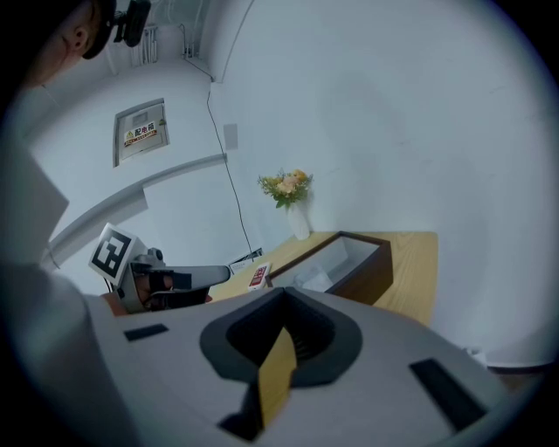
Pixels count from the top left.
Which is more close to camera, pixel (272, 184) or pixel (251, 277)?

From the camera's viewpoint, the closer of pixel (272, 184) and pixel (251, 277) is pixel (251, 277).

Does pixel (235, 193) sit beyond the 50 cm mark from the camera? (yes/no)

yes

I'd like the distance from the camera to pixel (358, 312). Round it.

Pixel (358, 312) is at a depth of 6 cm.

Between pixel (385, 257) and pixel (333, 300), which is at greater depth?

Of pixel (385, 257) and pixel (333, 300), the more remote from the camera is pixel (385, 257).

